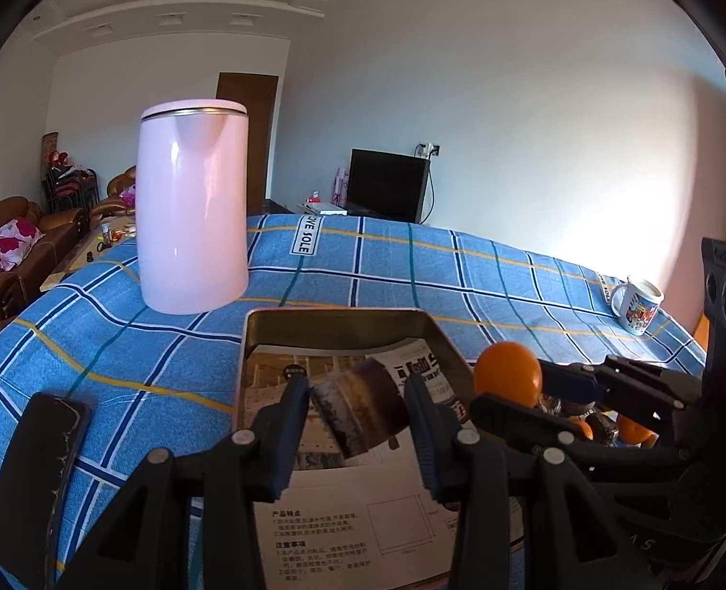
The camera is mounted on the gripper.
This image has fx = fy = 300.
State how much farther from the camera the point at [464, 195] is than the point at [407, 498].
[A] 942mm
[B] 1404mm
[C] 2094mm
B
Could you estimate how much farther the point at [468, 345] is from the camera than the point at [211, 123]?
[A] 87mm
[B] 188mm
A
How far does the point at [361, 159] lie from the point of view of this shot?
[A] 1968mm
[B] 3132mm
A
What's the as-the-crow-flies distance from the point at [468, 345] to the point at [361, 159]?
[A] 992mm
[B] 2790mm
[C] 1400mm
[D] 1976mm
D
Estimate the camera's range to the point at [575, 460].
[A] 35mm
[B] 67mm
B
What is the distance between the camera and the point at [208, 401]?
[A] 173mm
[B] 98mm
[C] 55mm
A
